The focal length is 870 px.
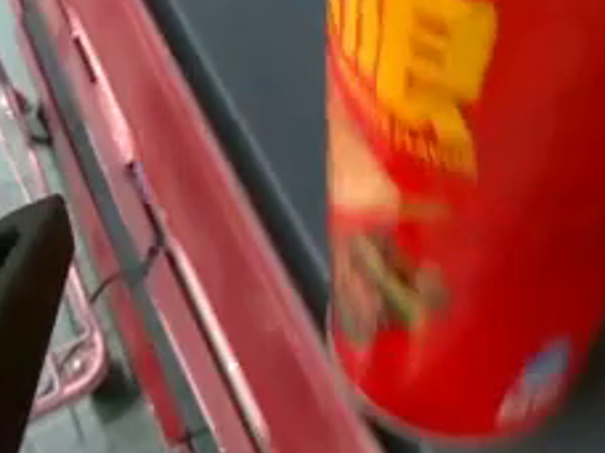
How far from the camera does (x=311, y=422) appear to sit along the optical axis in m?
0.228

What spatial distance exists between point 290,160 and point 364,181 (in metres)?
0.128

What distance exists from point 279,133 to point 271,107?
12mm

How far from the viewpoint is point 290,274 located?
24.7cm

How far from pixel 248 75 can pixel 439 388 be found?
0.475 ft

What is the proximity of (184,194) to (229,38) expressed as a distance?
0.057 meters

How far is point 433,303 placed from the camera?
158 millimetres

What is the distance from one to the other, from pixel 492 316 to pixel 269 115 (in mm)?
141

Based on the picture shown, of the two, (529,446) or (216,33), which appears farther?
(216,33)

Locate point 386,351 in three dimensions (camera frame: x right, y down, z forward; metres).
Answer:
(0.018, 0.026, 0.181)

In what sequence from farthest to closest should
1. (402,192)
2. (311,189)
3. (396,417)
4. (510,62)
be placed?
(311,189) → (396,417) → (402,192) → (510,62)

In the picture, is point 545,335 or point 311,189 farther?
point 311,189

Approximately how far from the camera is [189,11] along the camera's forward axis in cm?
31.0

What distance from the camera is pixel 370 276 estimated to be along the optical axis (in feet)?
0.536

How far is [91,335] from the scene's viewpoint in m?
1.212

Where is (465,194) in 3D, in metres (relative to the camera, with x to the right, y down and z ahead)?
(0.024, -0.005, 0.130)

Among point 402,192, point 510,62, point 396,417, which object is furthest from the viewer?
point 396,417

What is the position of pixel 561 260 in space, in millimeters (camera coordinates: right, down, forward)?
(43, 6, 142)

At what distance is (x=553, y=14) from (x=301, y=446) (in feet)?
0.524

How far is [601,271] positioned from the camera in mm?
150

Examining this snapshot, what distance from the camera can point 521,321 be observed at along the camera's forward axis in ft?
0.517

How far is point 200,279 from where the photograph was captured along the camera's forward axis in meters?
0.279
